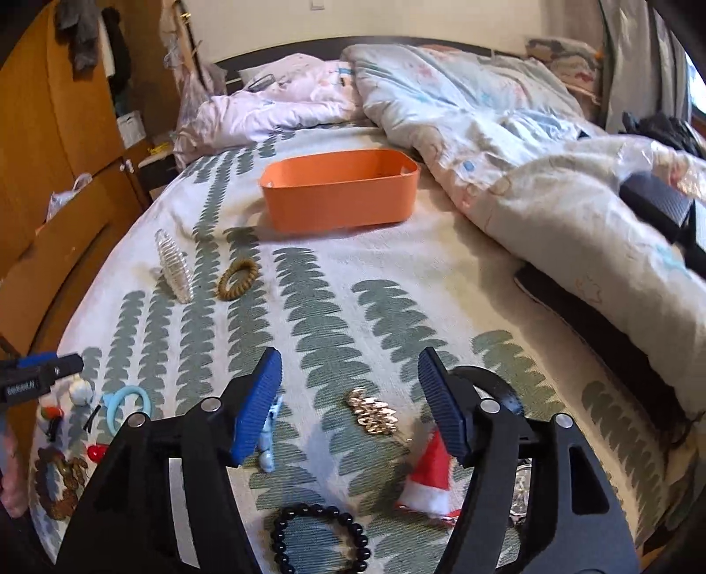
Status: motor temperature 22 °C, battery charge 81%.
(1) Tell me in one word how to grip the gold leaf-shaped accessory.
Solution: Gently
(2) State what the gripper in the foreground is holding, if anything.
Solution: The gripper's jaws are open and it is not holding anything.
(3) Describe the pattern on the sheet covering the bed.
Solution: The sheet is pale with columns of grey-green, leaf-like shapes with jagged edges.
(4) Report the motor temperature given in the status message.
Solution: 22 °C
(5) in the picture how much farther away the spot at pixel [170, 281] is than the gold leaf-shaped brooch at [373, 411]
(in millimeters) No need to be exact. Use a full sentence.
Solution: The difference in camera distance, the spot at pixel [170, 281] minus the gold leaf-shaped brooch at [373, 411], is 129 mm.
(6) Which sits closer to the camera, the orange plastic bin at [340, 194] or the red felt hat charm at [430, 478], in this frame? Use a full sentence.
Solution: Between the orange plastic bin at [340, 194] and the red felt hat charm at [430, 478], the one closer to the camera is the red felt hat charm.
